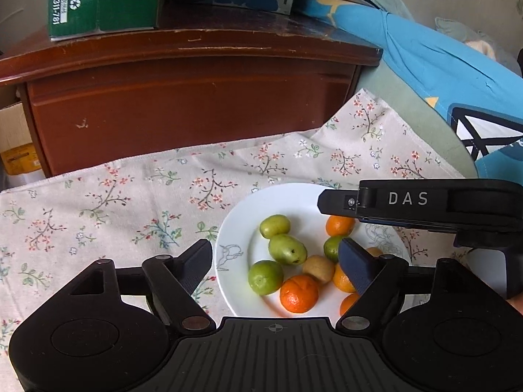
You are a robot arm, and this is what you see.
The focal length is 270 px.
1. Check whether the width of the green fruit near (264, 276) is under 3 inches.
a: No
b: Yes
b
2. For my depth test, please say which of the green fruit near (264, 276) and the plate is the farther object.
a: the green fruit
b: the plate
b
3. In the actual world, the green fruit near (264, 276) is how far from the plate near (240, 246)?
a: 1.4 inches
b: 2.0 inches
b
